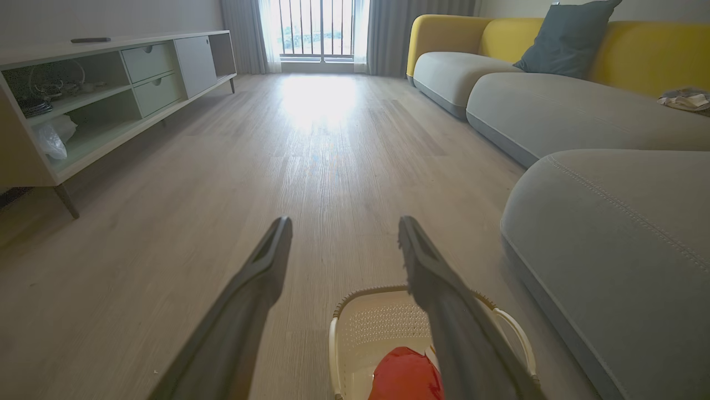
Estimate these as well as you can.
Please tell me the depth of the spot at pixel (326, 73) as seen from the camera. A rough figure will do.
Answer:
3.4 metres
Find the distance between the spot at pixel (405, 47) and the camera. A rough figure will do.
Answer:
3.4 metres
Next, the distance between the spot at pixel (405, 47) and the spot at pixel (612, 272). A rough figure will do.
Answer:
3.5 metres
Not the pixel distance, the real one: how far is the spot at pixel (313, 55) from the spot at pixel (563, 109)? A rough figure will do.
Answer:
3.1 metres
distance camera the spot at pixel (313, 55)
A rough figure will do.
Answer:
3.4 metres
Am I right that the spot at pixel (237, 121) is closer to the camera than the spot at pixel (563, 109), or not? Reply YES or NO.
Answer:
NO
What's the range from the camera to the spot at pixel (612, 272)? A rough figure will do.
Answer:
0.4 metres
